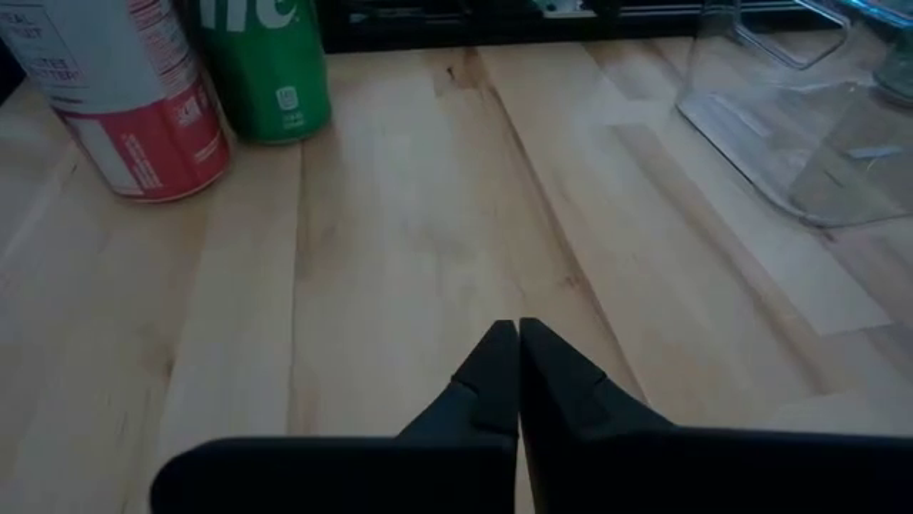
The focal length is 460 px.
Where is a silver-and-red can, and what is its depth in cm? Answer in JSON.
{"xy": [136, 99], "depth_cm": 20.4}
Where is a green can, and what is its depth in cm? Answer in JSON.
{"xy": [264, 72], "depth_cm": 24.7}
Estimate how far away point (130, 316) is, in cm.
20.2
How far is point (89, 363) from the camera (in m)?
0.19
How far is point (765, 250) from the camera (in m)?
0.24
